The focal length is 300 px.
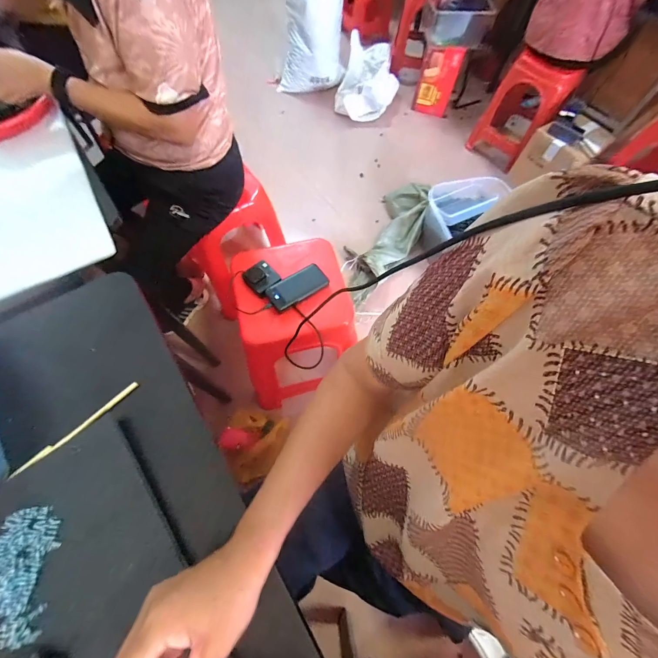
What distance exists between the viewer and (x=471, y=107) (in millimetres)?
2010

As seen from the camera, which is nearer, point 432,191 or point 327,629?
point 327,629

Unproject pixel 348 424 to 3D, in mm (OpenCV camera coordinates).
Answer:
(24, 117, 365)

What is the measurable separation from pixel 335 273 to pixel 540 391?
66.6 cm

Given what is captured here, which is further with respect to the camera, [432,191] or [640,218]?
[432,191]

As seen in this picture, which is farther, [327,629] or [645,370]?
[327,629]

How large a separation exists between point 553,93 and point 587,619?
1.986 meters

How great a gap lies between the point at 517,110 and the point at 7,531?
290.3 centimetres

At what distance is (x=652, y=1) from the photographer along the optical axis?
1.237 m

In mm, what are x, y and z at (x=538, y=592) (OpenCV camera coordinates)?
(143, 181, 205)

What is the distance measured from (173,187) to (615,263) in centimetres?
95.3

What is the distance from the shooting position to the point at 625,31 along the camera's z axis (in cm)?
127.5

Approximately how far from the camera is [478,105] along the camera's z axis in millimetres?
2040

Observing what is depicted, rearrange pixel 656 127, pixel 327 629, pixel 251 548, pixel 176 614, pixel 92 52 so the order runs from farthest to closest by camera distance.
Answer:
pixel 656 127 > pixel 327 629 > pixel 92 52 > pixel 251 548 > pixel 176 614

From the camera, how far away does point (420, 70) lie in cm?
198.1

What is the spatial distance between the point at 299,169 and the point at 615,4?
1449 mm

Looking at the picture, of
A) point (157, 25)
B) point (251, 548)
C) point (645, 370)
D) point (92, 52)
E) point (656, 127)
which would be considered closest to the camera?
point (645, 370)

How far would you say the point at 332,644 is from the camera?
0.837m

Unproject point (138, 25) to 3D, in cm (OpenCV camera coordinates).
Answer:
(-29.9, -47.6, 47.0)

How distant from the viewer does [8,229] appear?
22.00 inches

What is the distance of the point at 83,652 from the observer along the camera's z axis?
28.4 centimetres

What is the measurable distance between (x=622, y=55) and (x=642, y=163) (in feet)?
1.684

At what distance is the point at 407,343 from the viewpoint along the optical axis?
269 millimetres
